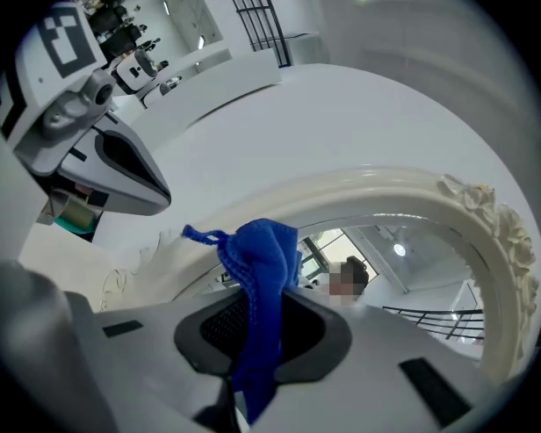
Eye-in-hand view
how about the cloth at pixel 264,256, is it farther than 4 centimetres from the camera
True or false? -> True.
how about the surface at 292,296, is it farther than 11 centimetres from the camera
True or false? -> False.
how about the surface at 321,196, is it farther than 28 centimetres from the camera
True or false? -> False.
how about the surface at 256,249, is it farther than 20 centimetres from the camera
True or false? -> False.
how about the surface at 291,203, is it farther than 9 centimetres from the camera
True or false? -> True.
